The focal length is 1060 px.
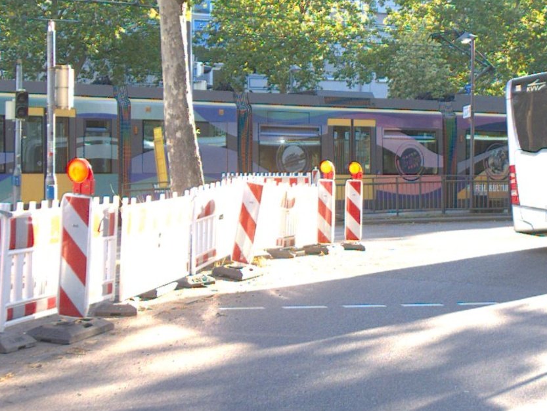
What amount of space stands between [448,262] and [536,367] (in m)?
8.37

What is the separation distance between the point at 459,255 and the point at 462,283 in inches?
151

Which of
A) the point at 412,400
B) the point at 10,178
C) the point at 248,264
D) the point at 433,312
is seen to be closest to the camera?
the point at 412,400

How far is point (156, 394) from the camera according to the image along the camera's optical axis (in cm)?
714

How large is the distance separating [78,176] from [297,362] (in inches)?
686

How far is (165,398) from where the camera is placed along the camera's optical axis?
7079mm

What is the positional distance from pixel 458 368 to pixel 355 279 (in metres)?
6.12

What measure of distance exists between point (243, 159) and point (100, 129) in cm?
398

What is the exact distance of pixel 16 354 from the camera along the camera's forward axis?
341 inches

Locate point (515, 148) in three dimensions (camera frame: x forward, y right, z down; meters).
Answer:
(18.33, 4.20, -0.94)

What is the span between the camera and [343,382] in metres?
7.62

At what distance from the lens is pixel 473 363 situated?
8.46 meters

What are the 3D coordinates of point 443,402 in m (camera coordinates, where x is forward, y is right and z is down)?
(7.17, 1.15, 1.26)

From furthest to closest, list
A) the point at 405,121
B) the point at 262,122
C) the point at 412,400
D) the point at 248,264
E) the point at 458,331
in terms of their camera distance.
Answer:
the point at 405,121 > the point at 262,122 > the point at 248,264 > the point at 458,331 > the point at 412,400

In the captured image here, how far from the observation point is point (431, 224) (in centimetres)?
2568

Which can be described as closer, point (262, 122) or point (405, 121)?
point (262, 122)

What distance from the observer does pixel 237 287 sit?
1321cm

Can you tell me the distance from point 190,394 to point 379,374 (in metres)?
1.62

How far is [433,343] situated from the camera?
9497 millimetres

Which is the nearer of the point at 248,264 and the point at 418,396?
the point at 418,396

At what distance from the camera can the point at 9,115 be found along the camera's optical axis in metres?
22.5

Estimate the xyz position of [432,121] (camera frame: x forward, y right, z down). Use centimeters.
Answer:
(3013, 455, -228)

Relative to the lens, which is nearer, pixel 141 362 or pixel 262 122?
pixel 141 362
